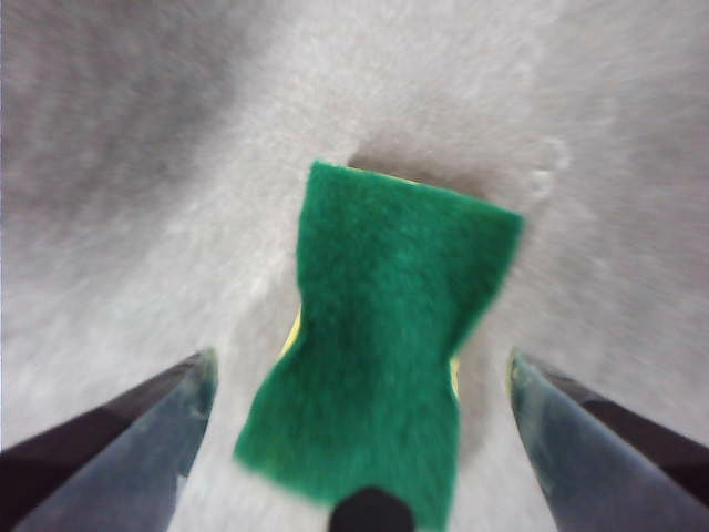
| nearest pick (the cloth seen at (383, 344), the spot at (130, 69)) | cloth seen at (383, 344) |
| nearest pick (the spot at (404, 262), the spot at (461, 78)) | spot at (404, 262) |
| nearest pick (the spot at (134, 163), the spot at (197, 425)) | spot at (197, 425) |
| nearest pick (the spot at (300, 460), the spot at (69, 261)) | spot at (300, 460) |
| distance from the cloth seen at (383, 344) to the spot at (300, 460) (meters) | 0.043 |
| 3D distance between the spot at (461, 78) and the spot at (130, 69) (meters) | 0.126 |
